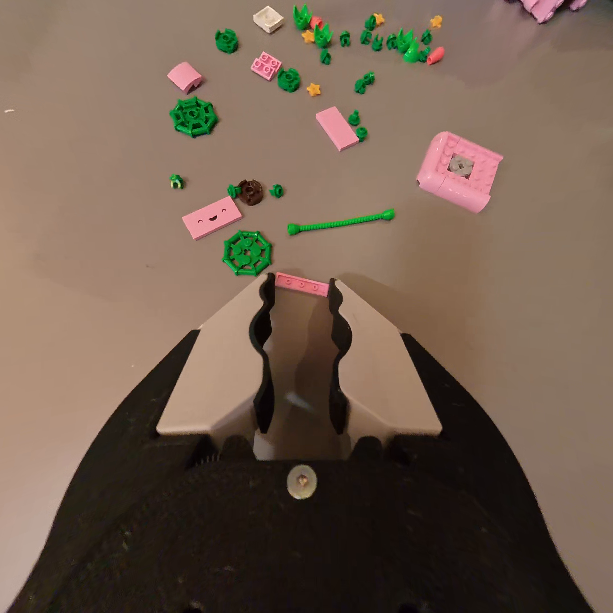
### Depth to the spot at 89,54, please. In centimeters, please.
Looks like 17.7 cm.

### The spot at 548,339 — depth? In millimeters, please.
Depth: 161 mm.

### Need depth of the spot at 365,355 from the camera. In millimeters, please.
That's 84 mm.

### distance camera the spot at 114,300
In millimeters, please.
About 143 mm from the camera.

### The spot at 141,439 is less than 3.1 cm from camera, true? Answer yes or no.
No.

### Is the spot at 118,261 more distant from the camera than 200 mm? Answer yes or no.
No.

